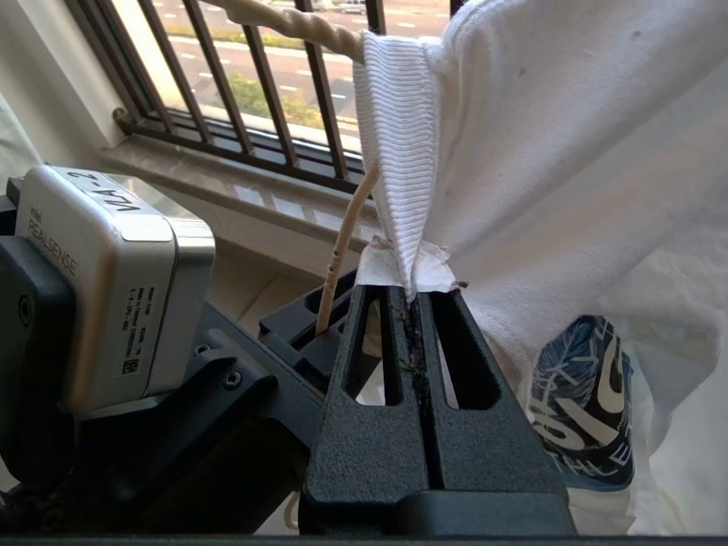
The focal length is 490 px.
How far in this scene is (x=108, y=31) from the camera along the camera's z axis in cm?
105.3

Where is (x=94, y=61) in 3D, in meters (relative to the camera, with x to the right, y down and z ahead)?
(-0.618, -0.485, 1.109)

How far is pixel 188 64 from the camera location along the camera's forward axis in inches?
39.86

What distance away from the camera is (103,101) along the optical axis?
1.151 meters

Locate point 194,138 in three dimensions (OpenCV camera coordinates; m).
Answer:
(-0.387, -0.307, 1.112)

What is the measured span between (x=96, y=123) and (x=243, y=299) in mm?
542

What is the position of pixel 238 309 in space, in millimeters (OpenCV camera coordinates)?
(-309, 89, 1201)

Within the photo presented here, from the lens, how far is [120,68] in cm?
110.1

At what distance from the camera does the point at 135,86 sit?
1.134 metres

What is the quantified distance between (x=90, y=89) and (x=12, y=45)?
16.8 centimetres

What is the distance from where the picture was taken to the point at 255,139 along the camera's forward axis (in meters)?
1.064

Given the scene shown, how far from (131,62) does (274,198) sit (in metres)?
0.461

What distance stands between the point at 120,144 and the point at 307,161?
581 mm

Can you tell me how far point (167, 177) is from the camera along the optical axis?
45.26 inches

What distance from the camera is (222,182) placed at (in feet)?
3.603

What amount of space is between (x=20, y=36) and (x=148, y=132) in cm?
30.8

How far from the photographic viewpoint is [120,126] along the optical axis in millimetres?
1204
